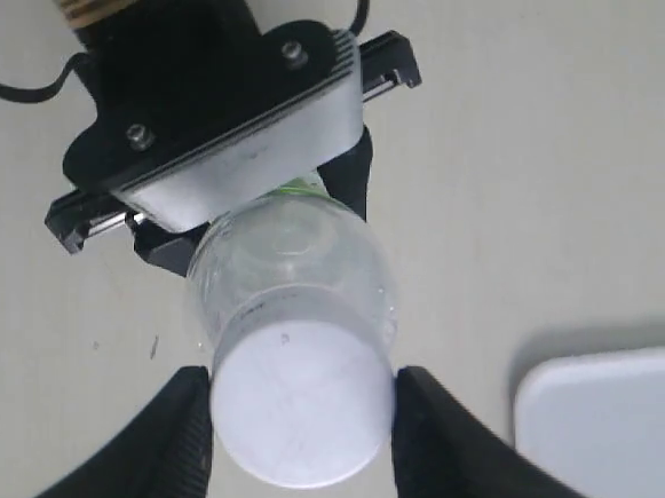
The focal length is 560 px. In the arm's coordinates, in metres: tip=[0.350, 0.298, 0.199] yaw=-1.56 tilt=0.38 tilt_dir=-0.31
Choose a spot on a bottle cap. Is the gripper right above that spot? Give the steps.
Bottle cap: at (297, 425)
Spot straight below the gripper: (245, 311)
Offset right in the picture ≈ -0.005 m (measured in the arm's xy plane; from this camera angle, the point appears right of the landing spot)
Offset up in the picture ≈ 0.005 m (measured in the arm's xy plane; from this camera angle, the point appears below the landing spot)
Picture right, in the arm's axes = (cos(yaw), sin(yaw)) = (cos(-1.56), sin(-1.56)) = (0.011, -1.000)
Picture up, in the arm's axes = (-sin(yaw), cos(yaw)) = (1.000, 0.011)
Move = offset right × picture right + offset up × picture up = -0.005 × (0.011, -1.000) + 0.005 × (1.000, 0.011) = (0.005, 0.005) m
Goal = tip + move = (0.350, 0.298) + (0.005, 0.005) = (0.355, 0.303) m
Length of the move = √(0.005² + 0.005²) = 0.007 m
Lined up (within 0.02 m)? 0.007 < 0.02, so yes
